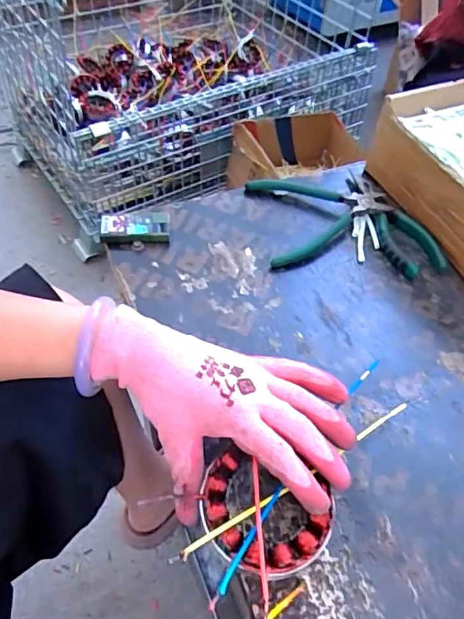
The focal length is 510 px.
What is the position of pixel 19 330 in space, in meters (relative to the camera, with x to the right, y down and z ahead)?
(-0.141, 0.014, 0.341)

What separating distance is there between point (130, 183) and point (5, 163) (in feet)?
1.949

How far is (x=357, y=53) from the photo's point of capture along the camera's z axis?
4.018 ft

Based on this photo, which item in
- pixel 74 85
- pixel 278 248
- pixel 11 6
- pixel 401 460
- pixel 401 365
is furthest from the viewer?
pixel 74 85

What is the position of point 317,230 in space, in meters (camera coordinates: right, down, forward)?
(0.089, -0.083, 0.533)

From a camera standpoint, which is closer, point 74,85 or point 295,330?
point 295,330

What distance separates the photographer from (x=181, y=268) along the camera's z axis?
1.599 ft

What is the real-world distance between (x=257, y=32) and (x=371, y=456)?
149.6 centimetres

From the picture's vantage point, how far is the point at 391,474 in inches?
15.07

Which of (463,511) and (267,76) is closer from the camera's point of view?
(463,511)

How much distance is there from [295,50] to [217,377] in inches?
56.69

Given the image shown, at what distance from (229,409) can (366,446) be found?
134mm

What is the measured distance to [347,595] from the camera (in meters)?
0.329

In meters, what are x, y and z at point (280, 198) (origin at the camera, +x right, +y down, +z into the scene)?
(0.054, -0.122, 0.562)

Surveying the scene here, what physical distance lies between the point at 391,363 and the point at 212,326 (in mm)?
158

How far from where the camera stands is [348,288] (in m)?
0.489

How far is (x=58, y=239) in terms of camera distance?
129.8cm

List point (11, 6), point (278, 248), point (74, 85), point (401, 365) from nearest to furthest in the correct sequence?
1. point (401, 365)
2. point (278, 248)
3. point (11, 6)
4. point (74, 85)

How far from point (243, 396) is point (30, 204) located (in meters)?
1.246

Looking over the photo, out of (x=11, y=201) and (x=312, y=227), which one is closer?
(x=312, y=227)

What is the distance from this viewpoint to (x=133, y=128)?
106.6 cm

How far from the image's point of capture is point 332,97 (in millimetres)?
1293

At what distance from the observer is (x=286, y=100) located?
4.086 feet
